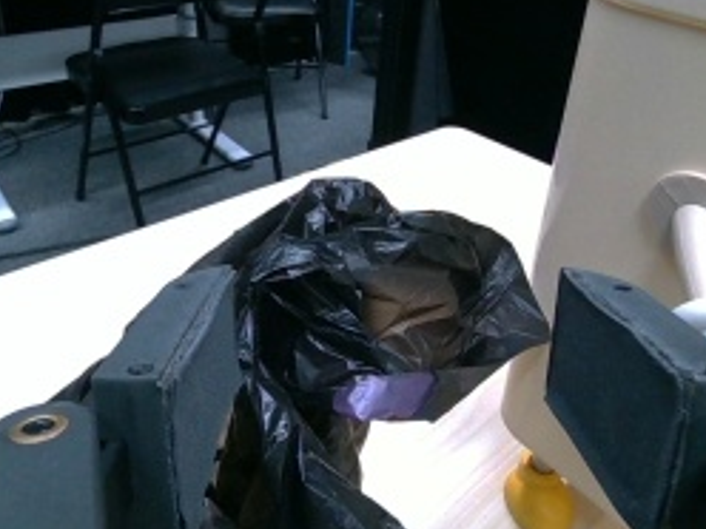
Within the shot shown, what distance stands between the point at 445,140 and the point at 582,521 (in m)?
0.53

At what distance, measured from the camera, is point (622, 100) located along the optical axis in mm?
200

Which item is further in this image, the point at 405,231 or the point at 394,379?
the point at 405,231

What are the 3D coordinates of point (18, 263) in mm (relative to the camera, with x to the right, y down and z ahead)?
(-852, -3, 1556)

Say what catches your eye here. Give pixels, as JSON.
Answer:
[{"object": "crumpled black bag", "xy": [368, 297]}]

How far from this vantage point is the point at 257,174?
2003 millimetres

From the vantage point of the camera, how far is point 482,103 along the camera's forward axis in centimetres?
174.4

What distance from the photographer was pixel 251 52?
2.26 m

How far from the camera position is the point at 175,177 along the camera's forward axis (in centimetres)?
196.1

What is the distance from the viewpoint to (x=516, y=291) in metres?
0.26

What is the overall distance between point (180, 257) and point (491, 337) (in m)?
0.37

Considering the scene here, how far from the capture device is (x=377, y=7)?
2674mm

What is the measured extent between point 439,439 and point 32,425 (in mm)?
357

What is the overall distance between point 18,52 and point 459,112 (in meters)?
1.32

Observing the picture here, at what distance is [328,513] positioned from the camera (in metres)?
0.16

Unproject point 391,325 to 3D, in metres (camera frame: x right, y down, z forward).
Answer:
(0.013, 0.020, 0.204)

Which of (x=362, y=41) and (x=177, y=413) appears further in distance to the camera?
(x=362, y=41)

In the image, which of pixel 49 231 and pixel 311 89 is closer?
pixel 49 231
